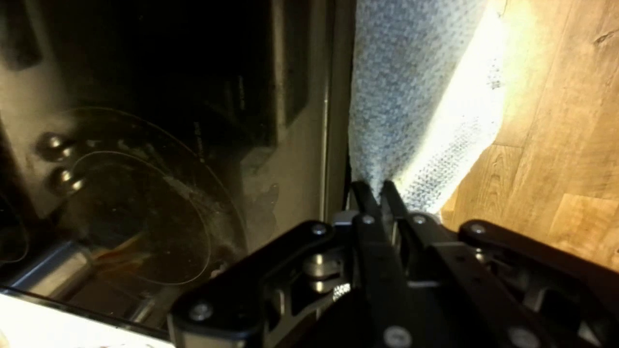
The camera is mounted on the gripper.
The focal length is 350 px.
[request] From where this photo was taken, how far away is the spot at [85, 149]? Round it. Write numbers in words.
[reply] thirty-one centimetres
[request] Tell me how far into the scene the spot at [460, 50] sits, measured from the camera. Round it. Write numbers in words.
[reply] fifteen centimetres
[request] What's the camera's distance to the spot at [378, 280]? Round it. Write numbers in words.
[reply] nine centimetres
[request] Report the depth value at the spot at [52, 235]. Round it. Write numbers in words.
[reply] thirty-eight centimetres
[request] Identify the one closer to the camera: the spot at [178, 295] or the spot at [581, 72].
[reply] the spot at [178, 295]
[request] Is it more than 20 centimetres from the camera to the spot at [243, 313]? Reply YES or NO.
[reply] NO
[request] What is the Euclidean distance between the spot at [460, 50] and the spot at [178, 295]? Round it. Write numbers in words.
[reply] thirty-five centimetres
